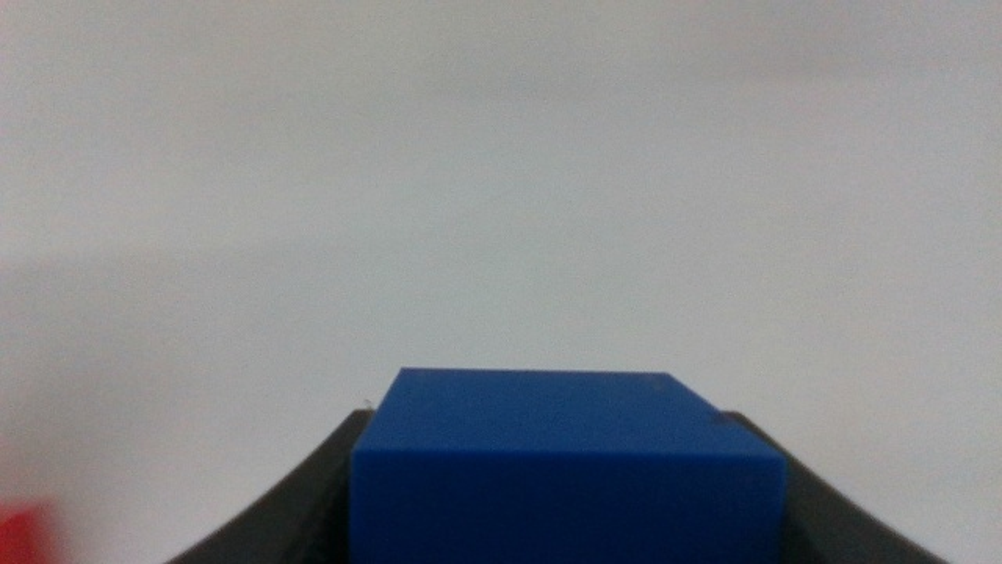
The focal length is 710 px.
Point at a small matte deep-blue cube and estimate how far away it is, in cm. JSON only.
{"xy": [523, 467], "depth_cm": 9.9}
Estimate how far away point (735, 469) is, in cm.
9.9
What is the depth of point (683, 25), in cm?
28.5
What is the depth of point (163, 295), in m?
0.268
